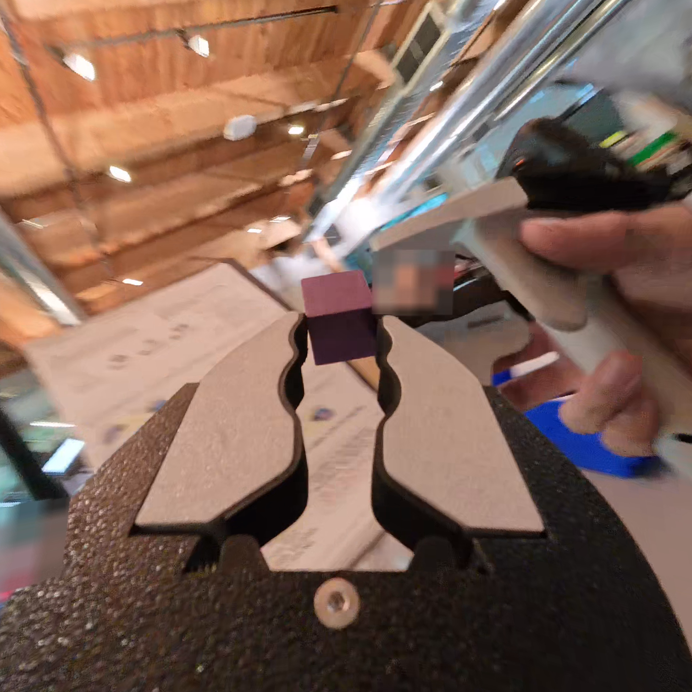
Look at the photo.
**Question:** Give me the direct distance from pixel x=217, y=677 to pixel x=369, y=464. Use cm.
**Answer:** Best guess: 37.0 cm.

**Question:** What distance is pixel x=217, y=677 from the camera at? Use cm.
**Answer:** It's 4.2 cm away.

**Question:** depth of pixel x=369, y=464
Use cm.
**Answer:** Pixel x=369, y=464 sits about 39.8 cm away.

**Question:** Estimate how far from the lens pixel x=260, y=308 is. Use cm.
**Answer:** Its depth is about 52.4 cm.

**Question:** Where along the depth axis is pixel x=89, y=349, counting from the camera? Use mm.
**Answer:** Maybe 459 mm.

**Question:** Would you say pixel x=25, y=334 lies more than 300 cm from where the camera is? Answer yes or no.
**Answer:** Yes.

